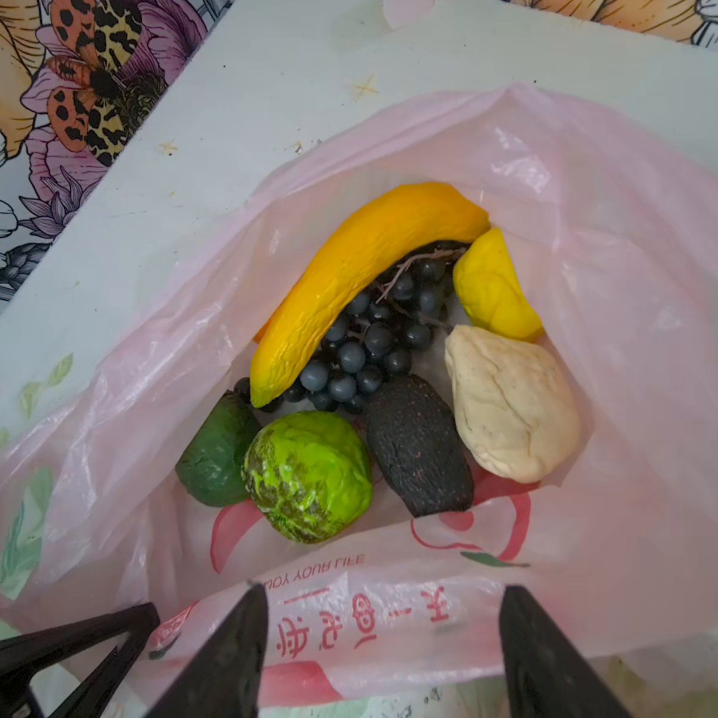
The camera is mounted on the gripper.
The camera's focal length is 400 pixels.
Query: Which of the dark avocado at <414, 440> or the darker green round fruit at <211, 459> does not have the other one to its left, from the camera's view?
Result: the darker green round fruit
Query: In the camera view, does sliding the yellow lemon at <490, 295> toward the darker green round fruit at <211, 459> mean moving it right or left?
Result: left
